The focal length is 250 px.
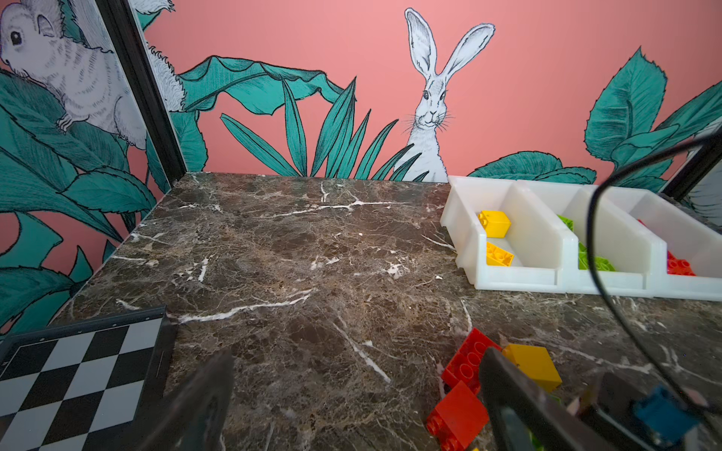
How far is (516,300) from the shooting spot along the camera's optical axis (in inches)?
13.55

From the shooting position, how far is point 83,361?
21.5 cm

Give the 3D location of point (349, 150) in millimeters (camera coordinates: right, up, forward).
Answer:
(-12, 140, 556)

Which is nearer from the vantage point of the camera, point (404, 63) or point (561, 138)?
point (404, 63)

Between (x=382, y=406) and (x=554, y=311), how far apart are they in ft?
0.859

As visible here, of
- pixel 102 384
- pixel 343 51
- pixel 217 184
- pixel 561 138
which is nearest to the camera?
pixel 102 384

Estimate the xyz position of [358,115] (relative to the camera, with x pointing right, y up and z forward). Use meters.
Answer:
(0.008, 0.196, 0.518)

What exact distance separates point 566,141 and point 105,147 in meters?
0.890

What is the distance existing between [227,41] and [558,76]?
0.626 m

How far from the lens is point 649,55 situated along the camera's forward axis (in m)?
0.486

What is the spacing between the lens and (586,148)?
0.588 meters

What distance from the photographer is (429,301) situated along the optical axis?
0.332 m

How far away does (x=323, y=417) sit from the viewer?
229mm

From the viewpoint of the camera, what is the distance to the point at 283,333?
0.936ft

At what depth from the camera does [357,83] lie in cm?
48.4

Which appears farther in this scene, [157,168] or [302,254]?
[157,168]

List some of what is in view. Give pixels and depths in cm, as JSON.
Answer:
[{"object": "chessboard", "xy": [78, 382], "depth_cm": 20.3}]

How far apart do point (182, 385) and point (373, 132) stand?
52.0 centimetres
